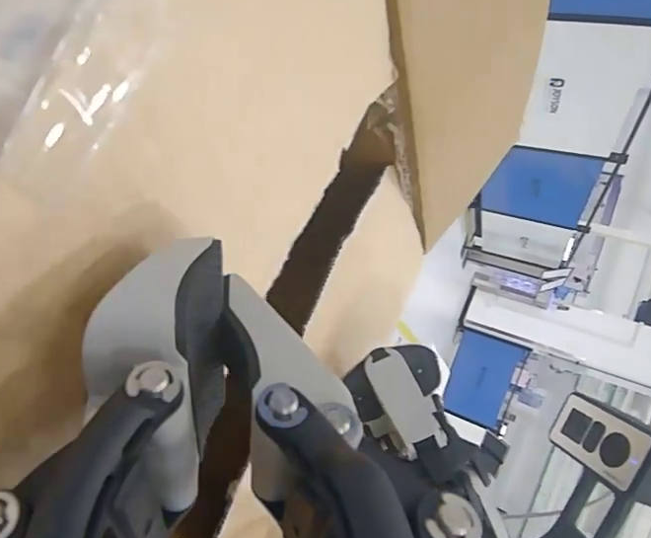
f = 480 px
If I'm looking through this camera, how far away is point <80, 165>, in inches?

Around 3.3 in

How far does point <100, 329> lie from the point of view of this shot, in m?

Around 0.090 m

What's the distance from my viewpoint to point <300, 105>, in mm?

Around 153 mm

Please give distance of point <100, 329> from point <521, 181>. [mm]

Around 4517 mm

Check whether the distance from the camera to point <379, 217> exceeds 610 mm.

No

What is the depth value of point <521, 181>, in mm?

Around 4250 mm

